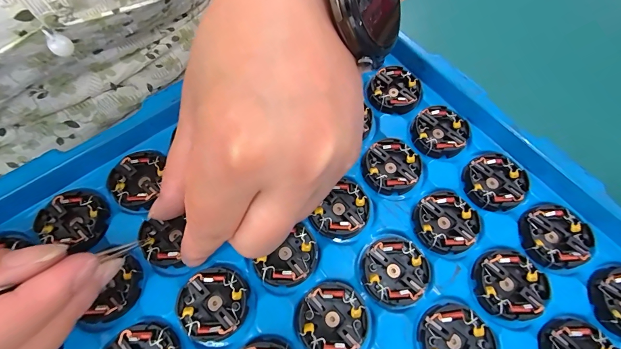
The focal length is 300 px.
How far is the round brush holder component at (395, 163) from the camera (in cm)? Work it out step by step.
Opposite edges: (361, 166), (421, 166)
Real span ~ 3.4 cm
Span in the image = 421 - 361 = 60 px
Depth = focal length * real span / span in the image = 300 * 3.4 / 60 = 17.0 cm
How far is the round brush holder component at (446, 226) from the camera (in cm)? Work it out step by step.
Opposite edges: (413, 222), (480, 222)
Real span ~ 3.5 cm
Span in the image = 480 - 413 = 67 px
Depth = focal length * real span / span in the image = 300 * 3.5 / 67 = 15.7 cm
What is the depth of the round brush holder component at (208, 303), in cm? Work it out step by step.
Opposite edges: (214, 266), (215, 341)
Real span ~ 3.5 cm
Span in the image = sqrt((215 - 214)**2 + (341 - 266)**2) = 75 px
Depth = focal length * real span / span in the image = 300 * 3.5 / 75 = 14.0 cm
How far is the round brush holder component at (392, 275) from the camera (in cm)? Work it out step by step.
Opposite edges: (362, 272), (430, 272)
Real span ~ 3.3 cm
Span in the image = 430 - 362 = 68 px
Depth = focal length * real span / span in the image = 300 * 3.3 / 68 = 14.6 cm
